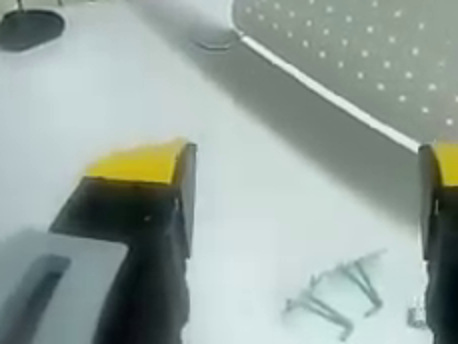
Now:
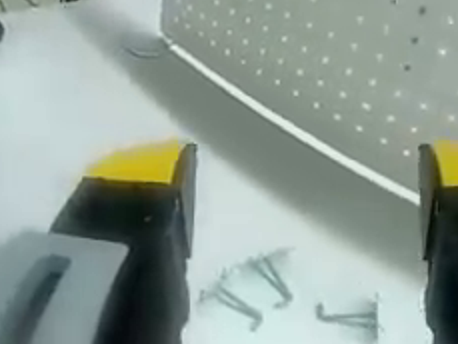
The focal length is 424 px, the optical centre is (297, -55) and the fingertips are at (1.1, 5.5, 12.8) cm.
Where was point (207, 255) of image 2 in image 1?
[292, 261]
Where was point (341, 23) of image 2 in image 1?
[430, 10]
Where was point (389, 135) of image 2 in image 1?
out of view
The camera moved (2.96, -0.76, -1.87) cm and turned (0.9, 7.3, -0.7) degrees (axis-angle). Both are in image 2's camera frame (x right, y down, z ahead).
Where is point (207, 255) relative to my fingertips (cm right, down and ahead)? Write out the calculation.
Same point in image 1: (292, 261)
Lens distortion: too large to triangulate
Depth by eye ≈ 24.7 cm
Right of the camera ≈ -6.7 cm
Down from the camera ≈ 22.9 cm
From the fingertips = (right, down, depth) - fingertips = (-6.7, 22.9, 24.7) - (1.1, 5.5, 12.8) = (-7.8, 17.4, 11.9) cm
Between the fingers? no
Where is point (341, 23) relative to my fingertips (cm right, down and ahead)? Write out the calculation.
Same point in image 1: (430, 10)
Lens distortion: too large to triangulate
Depth by eye ≈ 36.5 cm
Right of the camera = (x - centre x) × depth / focal length = (341 - 297) × 36.5 / 424 = 3.8 cm
Down from the camera = (y - centre y) × depth / focal length = (23 - (-55)) × 36.5 / 424 = 6.7 cm
From the fingertips = (right, down, depth) - fingertips = (3.8, 6.7, 36.5) - (1.1, 5.5, 12.8) = (2.7, 1.2, 23.7) cm
Between the fingers? no
